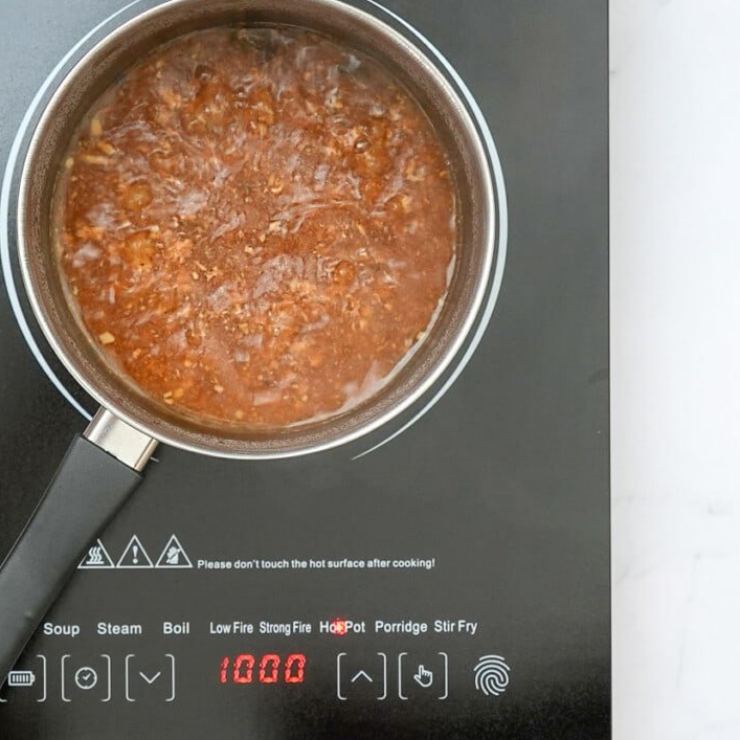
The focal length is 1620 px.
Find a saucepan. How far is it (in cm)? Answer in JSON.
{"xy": [130, 409], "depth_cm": 59.3}
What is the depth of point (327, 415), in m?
0.618
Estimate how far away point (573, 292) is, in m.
0.636
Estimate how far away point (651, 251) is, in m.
0.671
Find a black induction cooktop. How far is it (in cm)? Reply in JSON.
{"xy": [276, 550], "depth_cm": 63.5}
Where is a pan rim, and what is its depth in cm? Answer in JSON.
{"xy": [483, 198], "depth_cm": 59.5}
